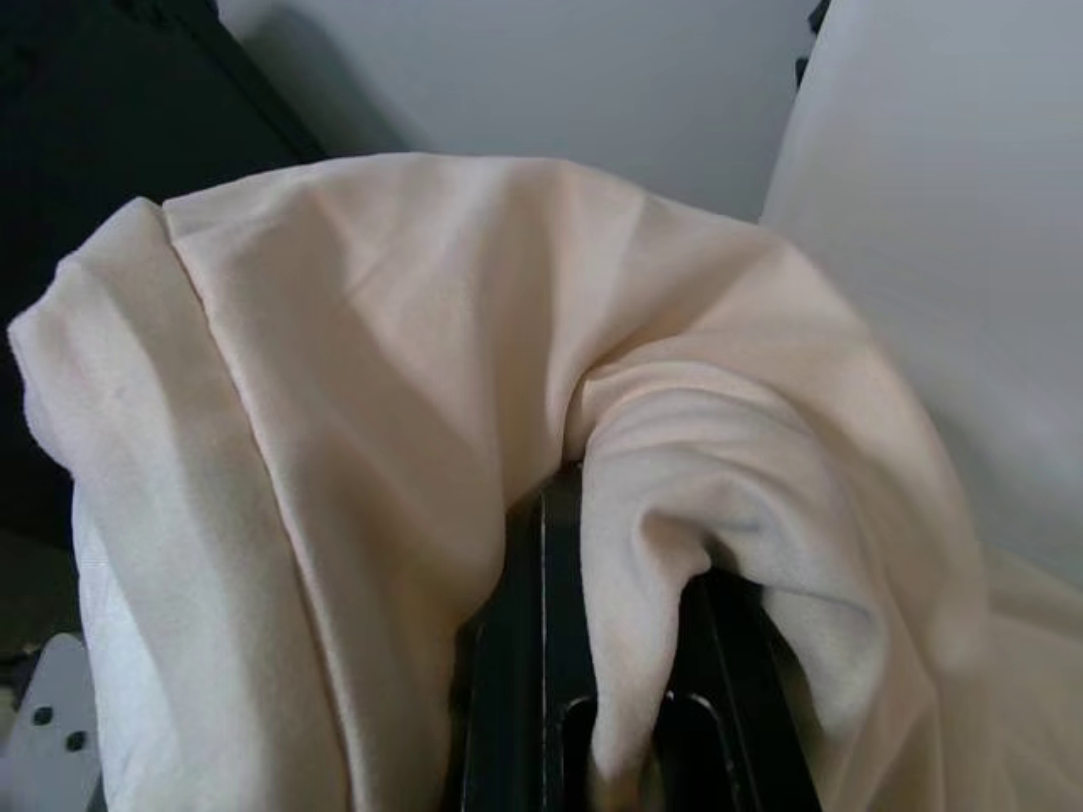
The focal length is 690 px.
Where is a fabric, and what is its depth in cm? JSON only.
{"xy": [302, 376], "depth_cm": 7.8}
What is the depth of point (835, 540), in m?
0.068
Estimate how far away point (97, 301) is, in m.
0.075
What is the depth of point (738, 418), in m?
0.080
